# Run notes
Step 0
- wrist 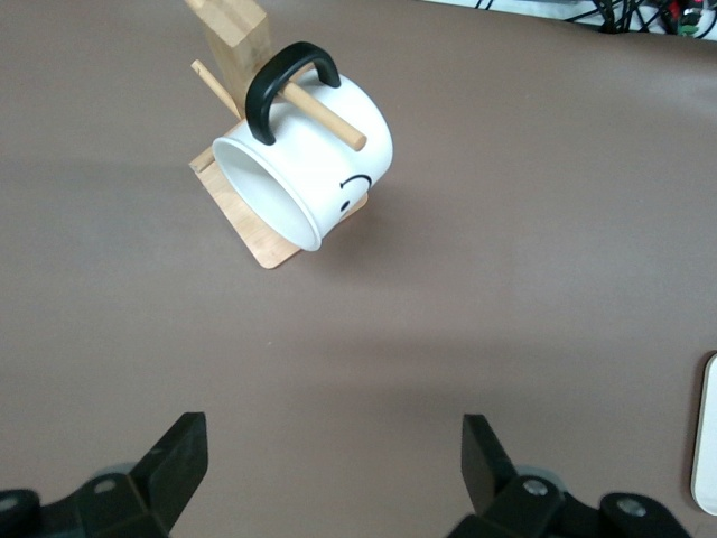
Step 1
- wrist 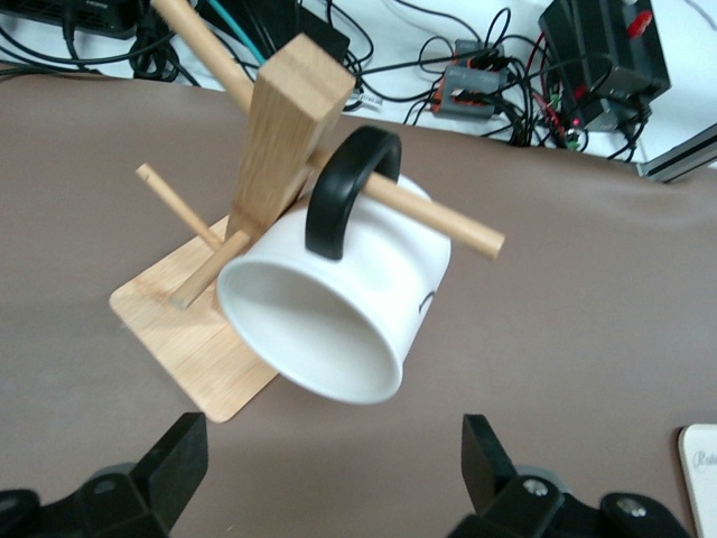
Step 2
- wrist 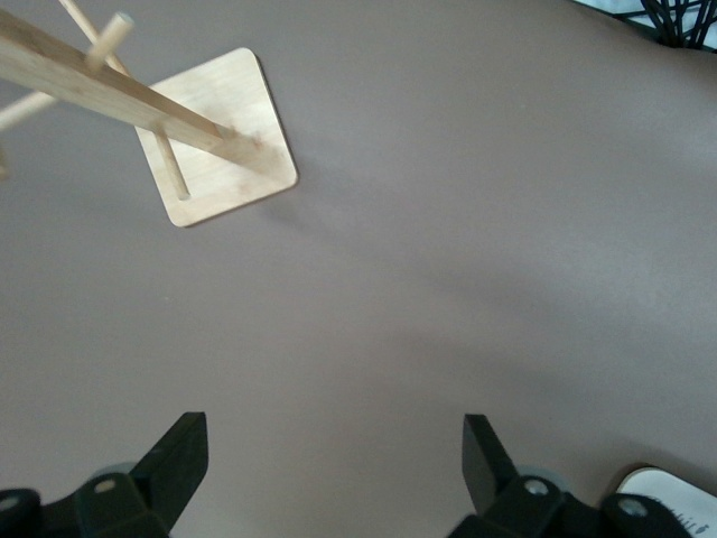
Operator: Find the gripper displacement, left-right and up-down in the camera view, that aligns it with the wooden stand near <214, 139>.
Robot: To face the wooden stand near <214, 139> head-on, the hand should translate 15 cm left and 18 cm up.
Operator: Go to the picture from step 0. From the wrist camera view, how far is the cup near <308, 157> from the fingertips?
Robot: From the fingertips, the distance to the cup near <308, 157> comes to 16 cm.
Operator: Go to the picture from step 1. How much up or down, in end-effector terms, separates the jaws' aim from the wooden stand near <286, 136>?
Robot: In the wrist camera image, the vertical offset of the wooden stand near <286, 136> from the gripper's pointing line is 11 cm up.
